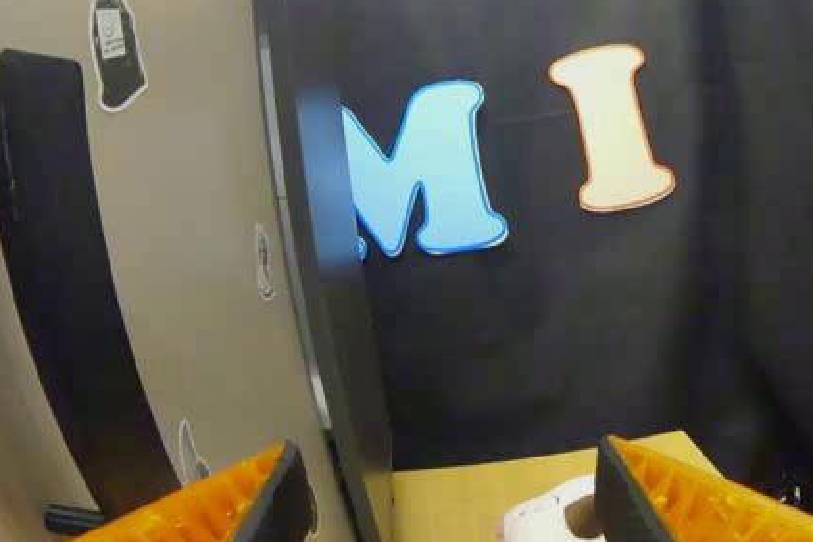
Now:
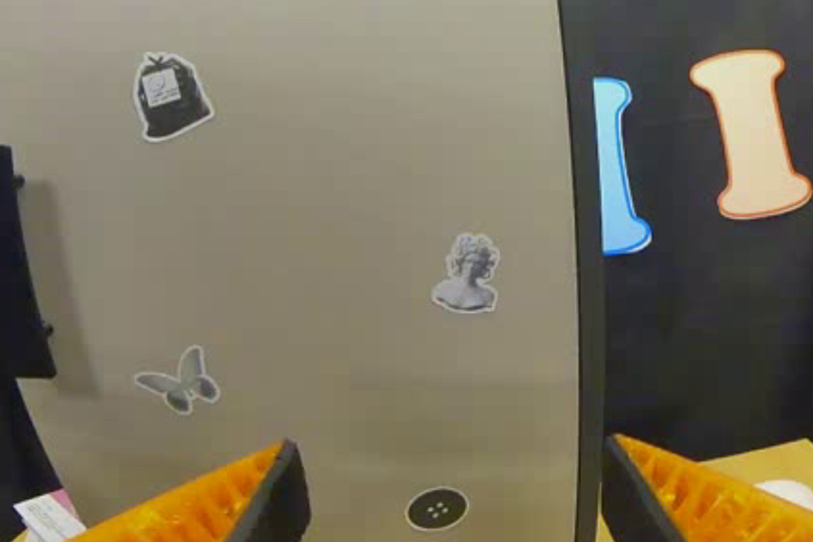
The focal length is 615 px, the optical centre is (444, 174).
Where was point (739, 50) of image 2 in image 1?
[598, 46]
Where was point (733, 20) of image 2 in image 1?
[594, 16]
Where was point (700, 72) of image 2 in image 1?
[558, 69]
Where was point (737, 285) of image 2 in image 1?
[602, 277]
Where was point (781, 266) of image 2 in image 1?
[648, 257]
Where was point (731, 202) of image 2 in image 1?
[591, 196]
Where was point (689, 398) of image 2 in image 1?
[562, 391]
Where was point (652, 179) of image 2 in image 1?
[508, 176]
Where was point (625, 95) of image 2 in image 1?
[478, 95]
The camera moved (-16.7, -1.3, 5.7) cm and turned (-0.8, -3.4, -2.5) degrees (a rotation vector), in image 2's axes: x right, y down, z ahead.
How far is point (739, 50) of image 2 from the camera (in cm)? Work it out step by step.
In image 1: (598, 46)
Lens distortion: too large to triangulate
Depth by eye ≈ 96.0 cm
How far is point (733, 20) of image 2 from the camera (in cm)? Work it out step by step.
In image 1: (594, 16)
Lens distortion: too large to triangulate
Depth by eye ≈ 96.9 cm
